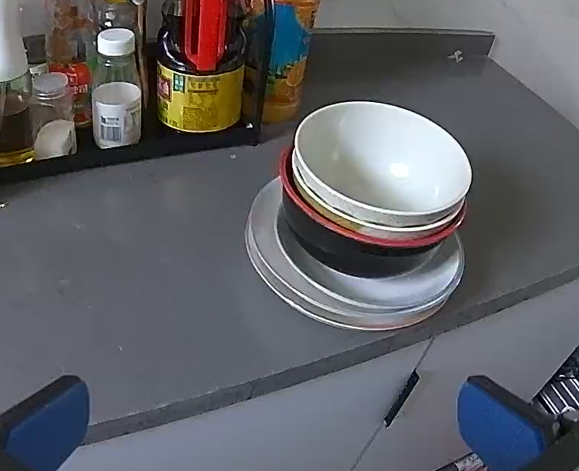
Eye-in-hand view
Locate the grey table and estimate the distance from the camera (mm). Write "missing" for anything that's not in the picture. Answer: (129,286), 506 mm
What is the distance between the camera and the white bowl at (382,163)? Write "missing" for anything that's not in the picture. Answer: 553 mm
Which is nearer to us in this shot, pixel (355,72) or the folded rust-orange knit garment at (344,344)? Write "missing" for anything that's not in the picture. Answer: missing
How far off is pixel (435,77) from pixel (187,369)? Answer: 704 mm
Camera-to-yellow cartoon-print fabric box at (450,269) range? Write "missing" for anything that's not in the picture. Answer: missing
